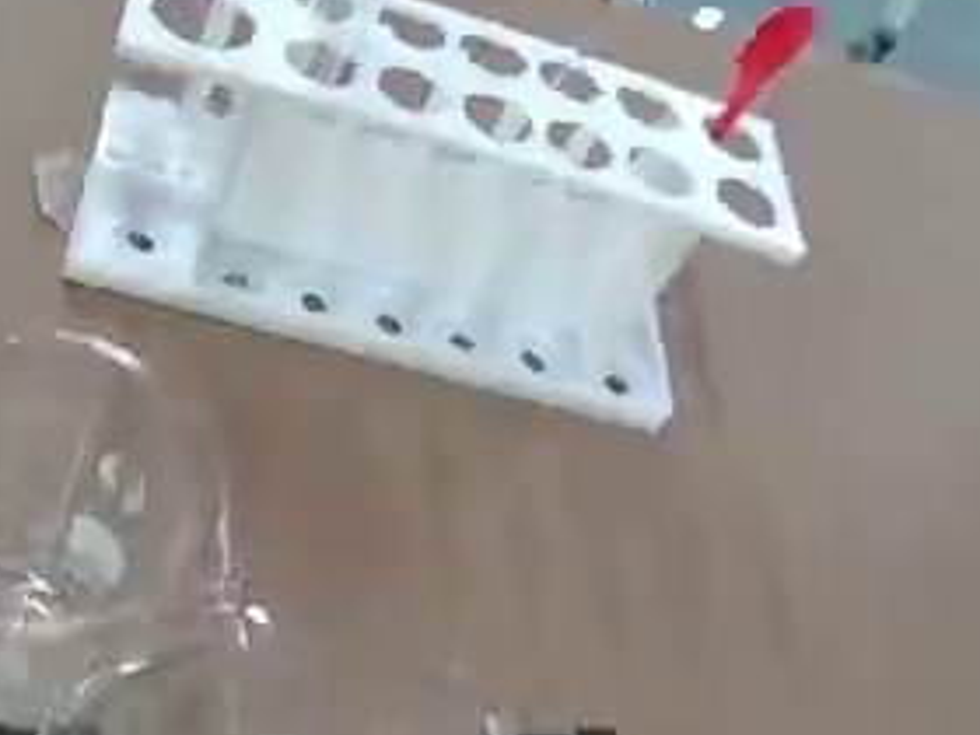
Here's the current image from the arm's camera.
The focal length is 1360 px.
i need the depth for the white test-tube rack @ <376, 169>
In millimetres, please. roughly 432 mm
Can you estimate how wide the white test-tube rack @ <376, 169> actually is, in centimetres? roughly 11.7 cm
